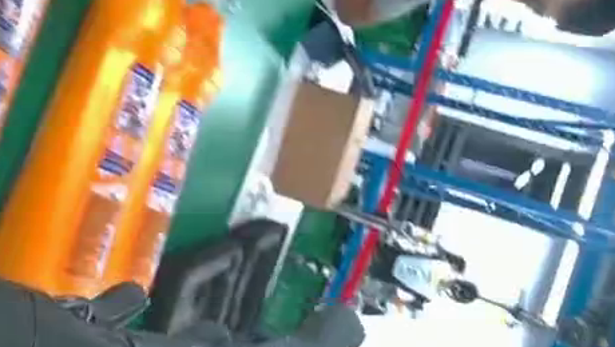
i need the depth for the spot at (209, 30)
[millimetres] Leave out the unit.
508
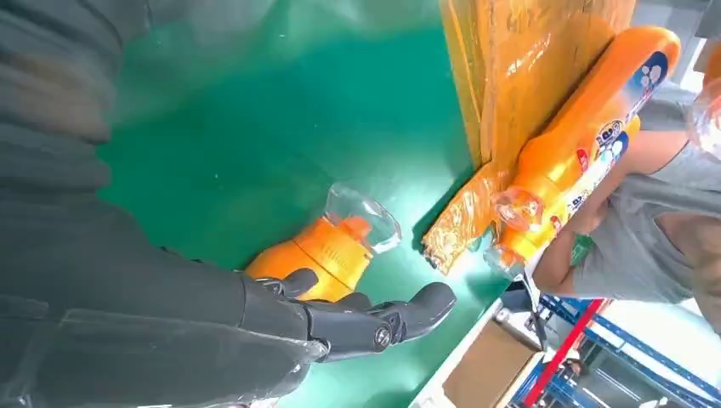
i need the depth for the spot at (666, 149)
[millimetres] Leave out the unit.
599
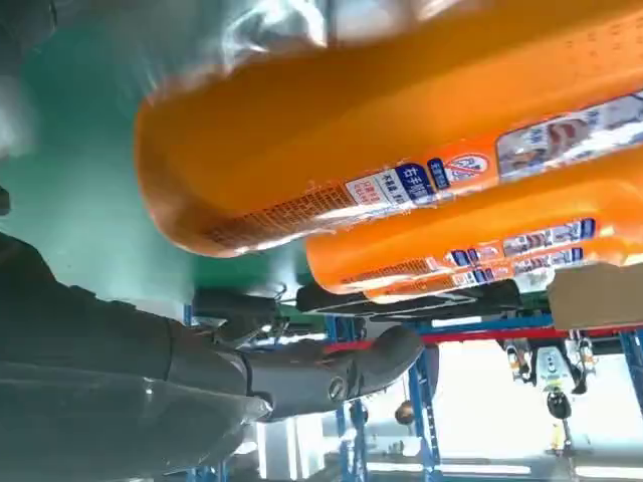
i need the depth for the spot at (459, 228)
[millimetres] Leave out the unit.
271
